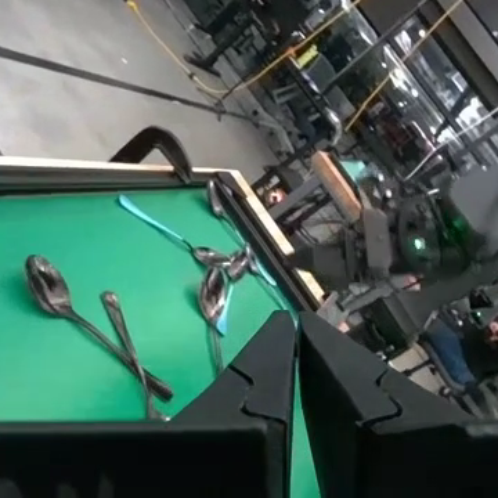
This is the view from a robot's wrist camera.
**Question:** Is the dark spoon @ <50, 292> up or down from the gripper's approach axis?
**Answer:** Move the gripper down.

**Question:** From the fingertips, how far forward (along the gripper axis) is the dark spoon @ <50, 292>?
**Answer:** Around 0.220 m forward.

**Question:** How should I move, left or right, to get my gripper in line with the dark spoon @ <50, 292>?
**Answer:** Looks like left.

